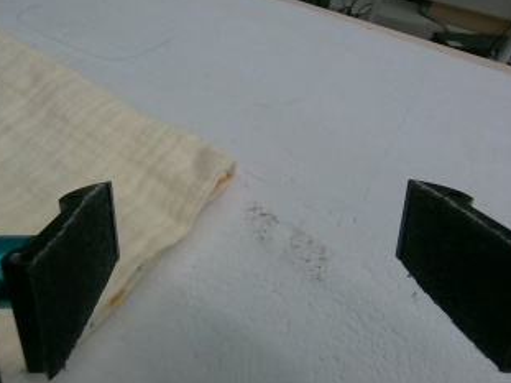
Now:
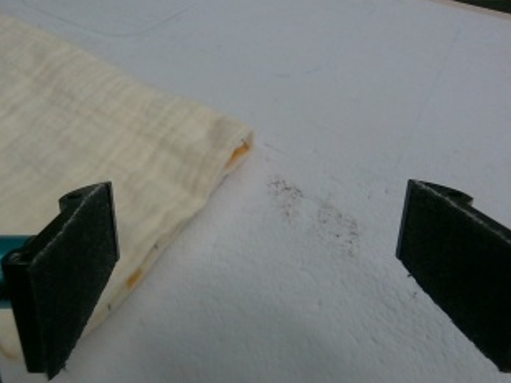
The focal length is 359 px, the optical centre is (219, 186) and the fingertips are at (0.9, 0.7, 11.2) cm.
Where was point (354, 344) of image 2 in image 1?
[317, 362]
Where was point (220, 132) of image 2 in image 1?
[205, 163]
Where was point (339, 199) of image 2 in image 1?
[310, 226]
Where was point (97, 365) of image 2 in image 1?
[79, 378]
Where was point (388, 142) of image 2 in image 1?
[358, 173]
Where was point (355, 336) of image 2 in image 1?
[319, 354]
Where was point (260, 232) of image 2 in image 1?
[236, 255]
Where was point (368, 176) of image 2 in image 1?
[338, 205]
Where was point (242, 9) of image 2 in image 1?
[230, 39]
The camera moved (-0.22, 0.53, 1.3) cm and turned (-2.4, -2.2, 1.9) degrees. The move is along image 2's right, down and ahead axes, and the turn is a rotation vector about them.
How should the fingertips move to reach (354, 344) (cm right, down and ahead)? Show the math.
Match in image 1: (317, 362)
Lens distortion: small
With the camera's turn undone = (317, 362) rotated by (2.4, 2.2, -1.9) degrees = (335, 342)
Shift in x = 335 − 354 = -19 px
Pixels from centre = 335 − 219 = 116 px
Depth = (focal length × move right − pixels from centre × move ahead) ÷ shift = (359 × (-0.22) − 116 × 1.3) ÷ (-19) = (-78.98 − 150.8) ÷ (-19) = -229.78 ÷ (-19) = 12.1 cm
Right of the camera = (x − centre x) × depth ÷ focal length = (354 − 219) × 12.1 ÷ 359 = 4.6 cm
Down from the camera = (y − centre y) × depth ÷ focal length = (344 − 186) × 12.1 ÷ 359 = 5.3 cm
From the fingertips = (right, down, depth) − fingertips = (4.6, 5.3, 12.1) − (0.9, 0.7, 11.2) = (3.7, 4.6, 0.9) cm
Between the fingers? no
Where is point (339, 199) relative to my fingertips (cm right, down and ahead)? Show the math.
Match in image 1: (310, 226)
Lens distortion: small
With the camera's turn undone = (310, 226) rotated by (2.4, 2.2, -1.9) degrees = (326, 208)
Shift in x = 326 − 339 = -13 px
Pixels from centre = 326 − 219 = 107 px
Depth = (focal length × move right − pixels from centre × move ahead) ÷ shift = (359 × (-0.22) − 107 × 1.3) ÷ (-13) = (-78.98 − 139.1) ÷ (-13) = -218.08 ÷ (-13) = 16.8 cm
Right of the camera = (x − centre x) × depth ÷ focal length = (339 − 219) × 16.8 ÷ 359 = 5.6 cm
Down from the camera = (y − centre y) × depth ÷ focal length = (199 − 186) × 16.8 ÷ 359 = 0.6 cm
From the fingertips = (right, down, depth) − fingertips = (5.6, 0.6, 16.8) − (0.9, 0.7, 11.2) = (4.7, -0.1, 5.6) cm
Between the fingers? no
